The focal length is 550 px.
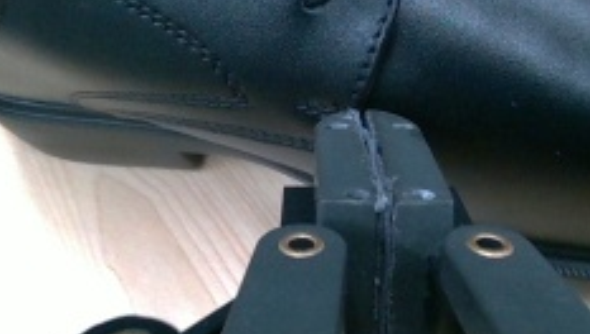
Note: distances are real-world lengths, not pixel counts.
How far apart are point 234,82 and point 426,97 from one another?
0.040 meters

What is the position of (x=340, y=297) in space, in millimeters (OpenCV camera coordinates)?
(5, 15, 63)

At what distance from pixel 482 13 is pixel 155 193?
4.95 inches

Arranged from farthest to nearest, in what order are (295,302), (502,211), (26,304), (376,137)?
(26,304), (502,211), (376,137), (295,302)

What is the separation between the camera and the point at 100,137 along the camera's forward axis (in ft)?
0.580

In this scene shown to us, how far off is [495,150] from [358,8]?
0.039 m

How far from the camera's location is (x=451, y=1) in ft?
0.339

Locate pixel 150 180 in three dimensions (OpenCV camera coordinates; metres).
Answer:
(-0.049, 0.004, 0.192)

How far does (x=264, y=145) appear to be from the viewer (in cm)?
13.8

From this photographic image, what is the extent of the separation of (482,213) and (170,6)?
8.1 cm

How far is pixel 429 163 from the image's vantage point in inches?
3.35

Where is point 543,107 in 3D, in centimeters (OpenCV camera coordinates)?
(4.6, -1.1, 9.9)

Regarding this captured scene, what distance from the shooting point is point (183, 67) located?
0.379 ft

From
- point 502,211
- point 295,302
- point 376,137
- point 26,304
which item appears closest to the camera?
point 295,302

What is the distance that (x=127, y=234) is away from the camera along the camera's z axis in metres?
0.185

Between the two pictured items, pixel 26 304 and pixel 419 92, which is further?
pixel 26 304

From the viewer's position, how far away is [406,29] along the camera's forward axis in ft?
0.339

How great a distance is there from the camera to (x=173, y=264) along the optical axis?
0.577 feet

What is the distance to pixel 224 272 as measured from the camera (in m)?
0.170

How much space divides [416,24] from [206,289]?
10.5 centimetres

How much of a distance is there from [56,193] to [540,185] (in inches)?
6.38

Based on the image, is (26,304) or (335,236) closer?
(335,236)
